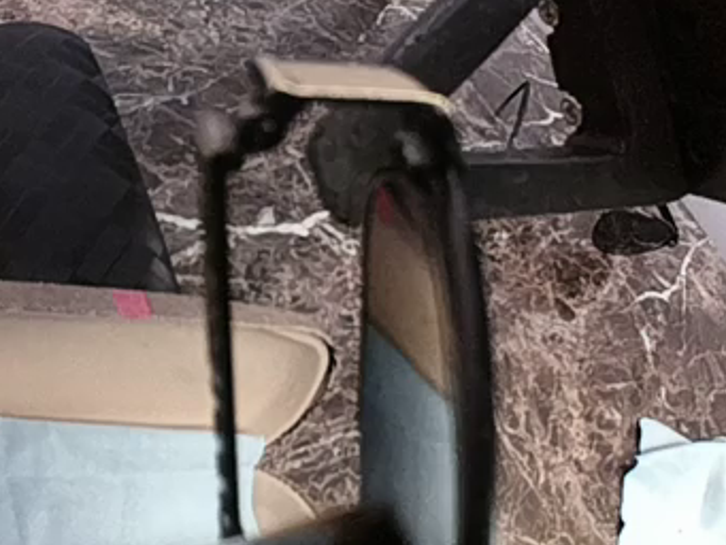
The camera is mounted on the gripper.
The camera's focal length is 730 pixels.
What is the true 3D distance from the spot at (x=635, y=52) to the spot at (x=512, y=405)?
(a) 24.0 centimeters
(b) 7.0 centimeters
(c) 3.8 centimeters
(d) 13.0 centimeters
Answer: (a)
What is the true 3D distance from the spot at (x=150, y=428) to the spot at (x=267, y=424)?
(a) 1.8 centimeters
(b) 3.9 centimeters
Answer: (b)
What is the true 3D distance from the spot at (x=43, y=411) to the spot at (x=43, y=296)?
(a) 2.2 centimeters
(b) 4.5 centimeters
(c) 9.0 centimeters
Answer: (b)
